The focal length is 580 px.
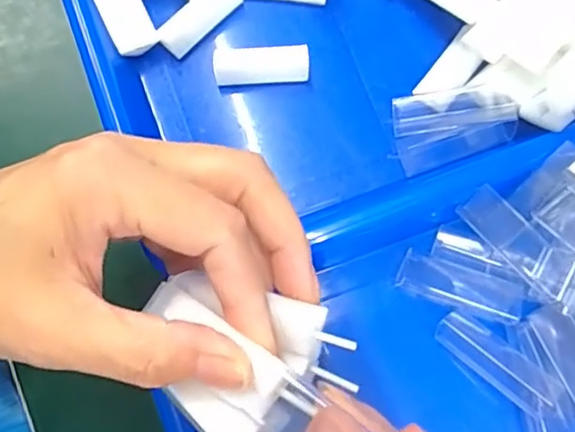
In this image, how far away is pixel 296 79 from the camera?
28.4cm

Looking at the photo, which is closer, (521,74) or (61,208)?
(61,208)

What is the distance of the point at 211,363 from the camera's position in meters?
0.175

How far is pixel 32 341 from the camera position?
168mm

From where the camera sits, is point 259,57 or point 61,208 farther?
point 259,57

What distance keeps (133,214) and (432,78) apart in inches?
6.82

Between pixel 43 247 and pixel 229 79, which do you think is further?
pixel 229 79

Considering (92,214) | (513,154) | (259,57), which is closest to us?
(92,214)

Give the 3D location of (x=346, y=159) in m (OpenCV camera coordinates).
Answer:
(0.029, -0.027, 0.279)

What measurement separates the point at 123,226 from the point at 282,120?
0.434 feet

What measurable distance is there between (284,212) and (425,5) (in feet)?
0.515

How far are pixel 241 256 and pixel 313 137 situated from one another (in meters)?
0.120

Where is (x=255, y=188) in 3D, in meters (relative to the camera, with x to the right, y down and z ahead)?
(-0.011, -0.009, 0.191)

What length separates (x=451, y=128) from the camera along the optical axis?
26.5cm

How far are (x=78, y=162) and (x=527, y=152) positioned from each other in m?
0.188

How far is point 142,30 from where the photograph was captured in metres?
0.275

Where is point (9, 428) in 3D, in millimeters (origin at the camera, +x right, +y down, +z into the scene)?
(-124, 95, 262)

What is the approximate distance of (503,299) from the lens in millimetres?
265

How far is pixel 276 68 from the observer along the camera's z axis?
0.927ft

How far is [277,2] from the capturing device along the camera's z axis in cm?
29.3

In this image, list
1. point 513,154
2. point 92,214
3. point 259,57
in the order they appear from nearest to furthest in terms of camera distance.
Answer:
1. point 92,214
2. point 513,154
3. point 259,57

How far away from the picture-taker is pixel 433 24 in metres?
0.286

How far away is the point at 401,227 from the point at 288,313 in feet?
0.305
